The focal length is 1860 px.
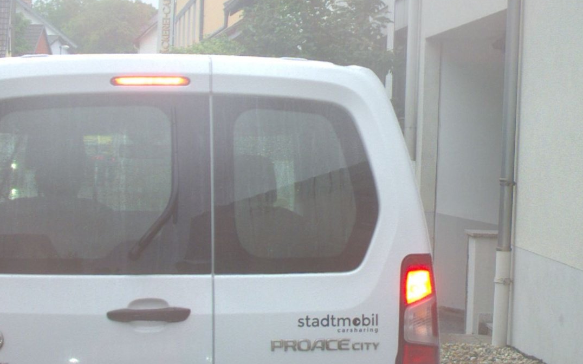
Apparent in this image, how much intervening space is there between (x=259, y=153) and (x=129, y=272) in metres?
0.53

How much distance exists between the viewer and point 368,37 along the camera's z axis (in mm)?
20401

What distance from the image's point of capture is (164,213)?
219 inches

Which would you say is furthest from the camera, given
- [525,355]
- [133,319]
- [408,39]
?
[408,39]

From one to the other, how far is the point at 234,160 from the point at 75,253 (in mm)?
559

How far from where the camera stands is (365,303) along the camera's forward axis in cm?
558

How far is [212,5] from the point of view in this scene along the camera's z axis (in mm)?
60291

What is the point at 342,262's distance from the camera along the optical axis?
566cm

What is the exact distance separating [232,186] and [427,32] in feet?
47.6

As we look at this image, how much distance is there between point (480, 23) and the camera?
16.8 metres

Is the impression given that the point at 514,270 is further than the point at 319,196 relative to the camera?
Yes

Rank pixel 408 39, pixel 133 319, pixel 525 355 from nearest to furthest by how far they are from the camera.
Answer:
pixel 133 319 < pixel 525 355 < pixel 408 39

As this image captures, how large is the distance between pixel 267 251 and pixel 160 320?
38cm

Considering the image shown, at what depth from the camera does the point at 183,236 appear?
553cm

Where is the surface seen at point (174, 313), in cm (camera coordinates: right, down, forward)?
(-35, 39, 549)

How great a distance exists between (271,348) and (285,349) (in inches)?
1.7

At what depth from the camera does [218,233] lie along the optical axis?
18.3ft

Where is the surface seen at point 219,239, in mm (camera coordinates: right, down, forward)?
(-216, 172, 5574)

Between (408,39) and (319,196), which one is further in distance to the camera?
(408,39)

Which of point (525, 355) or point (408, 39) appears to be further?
point (408, 39)

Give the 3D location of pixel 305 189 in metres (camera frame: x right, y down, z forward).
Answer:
(0.04, 0.02, 5.59)

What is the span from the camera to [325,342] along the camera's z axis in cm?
554

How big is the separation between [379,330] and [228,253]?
51cm
